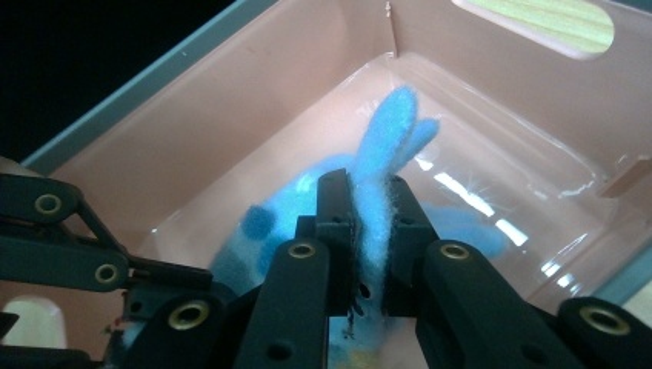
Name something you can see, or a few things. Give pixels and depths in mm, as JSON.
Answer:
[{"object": "glove", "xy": [388, 129], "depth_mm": 102}]

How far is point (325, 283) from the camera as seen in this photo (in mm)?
61

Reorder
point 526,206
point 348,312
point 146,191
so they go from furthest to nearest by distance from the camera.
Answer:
point 146,191, point 526,206, point 348,312

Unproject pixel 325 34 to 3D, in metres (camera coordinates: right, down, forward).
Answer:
(0.000, -0.094, 0.210)

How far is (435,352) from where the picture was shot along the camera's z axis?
0.06 metres

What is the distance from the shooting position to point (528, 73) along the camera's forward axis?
162 mm

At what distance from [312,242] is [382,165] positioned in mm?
35

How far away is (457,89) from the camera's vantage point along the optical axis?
20.6 cm

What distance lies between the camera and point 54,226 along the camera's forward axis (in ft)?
0.28

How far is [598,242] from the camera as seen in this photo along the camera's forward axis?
0.491ft

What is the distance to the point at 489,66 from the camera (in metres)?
0.18

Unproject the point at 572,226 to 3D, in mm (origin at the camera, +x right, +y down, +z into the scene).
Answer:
(115, 20, 154)

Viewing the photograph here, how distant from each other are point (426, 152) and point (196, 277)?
147 millimetres

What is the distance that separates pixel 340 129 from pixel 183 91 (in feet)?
0.32

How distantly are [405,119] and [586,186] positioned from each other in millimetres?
118

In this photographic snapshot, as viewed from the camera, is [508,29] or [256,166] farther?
[256,166]

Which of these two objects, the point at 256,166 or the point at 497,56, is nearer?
the point at 497,56

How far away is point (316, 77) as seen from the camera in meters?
0.23
